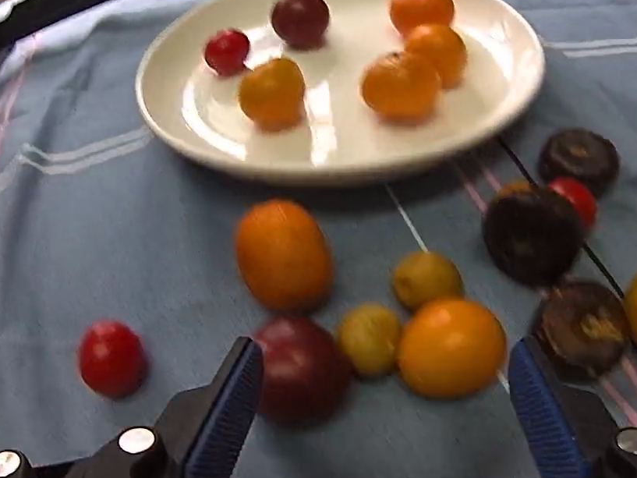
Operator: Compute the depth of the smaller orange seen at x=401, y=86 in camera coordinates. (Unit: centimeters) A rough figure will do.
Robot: Maybe 24 centimeters.
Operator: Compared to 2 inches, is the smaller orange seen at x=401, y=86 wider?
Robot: no
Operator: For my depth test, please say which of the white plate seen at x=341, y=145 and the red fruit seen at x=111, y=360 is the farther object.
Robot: The farther one is the white plate.
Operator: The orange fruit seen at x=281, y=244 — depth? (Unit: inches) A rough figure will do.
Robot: Estimated at 7 inches.
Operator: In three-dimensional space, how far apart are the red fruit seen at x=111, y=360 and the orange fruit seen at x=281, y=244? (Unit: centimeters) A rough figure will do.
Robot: Looks like 8 centimeters.
